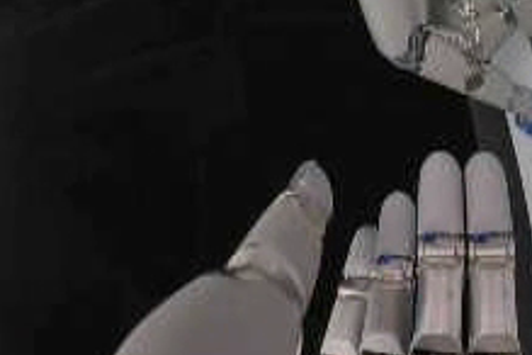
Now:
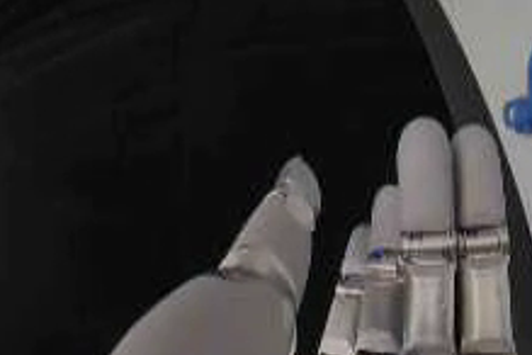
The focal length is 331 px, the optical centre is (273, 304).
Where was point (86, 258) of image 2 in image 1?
[103, 207]
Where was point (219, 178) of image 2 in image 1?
[238, 139]
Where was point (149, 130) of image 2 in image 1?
[171, 85]
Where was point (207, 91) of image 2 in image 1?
[231, 51]
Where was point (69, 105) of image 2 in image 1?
[91, 55]
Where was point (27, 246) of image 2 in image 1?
[45, 192]
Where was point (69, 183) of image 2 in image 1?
[89, 133]
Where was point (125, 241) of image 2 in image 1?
[142, 193]
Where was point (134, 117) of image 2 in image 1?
[157, 72]
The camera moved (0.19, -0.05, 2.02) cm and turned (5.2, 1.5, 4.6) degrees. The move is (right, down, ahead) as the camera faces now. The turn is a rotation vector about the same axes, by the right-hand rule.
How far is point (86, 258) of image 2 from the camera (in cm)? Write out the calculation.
Same point in image 1: (103, 207)
Lens distortion: too large to triangulate
Depth ≈ 66.6 cm
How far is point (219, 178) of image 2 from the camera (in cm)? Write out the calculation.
Same point in image 1: (238, 139)
Lens distortion: too large to triangulate
Depth ≈ 68.1 cm
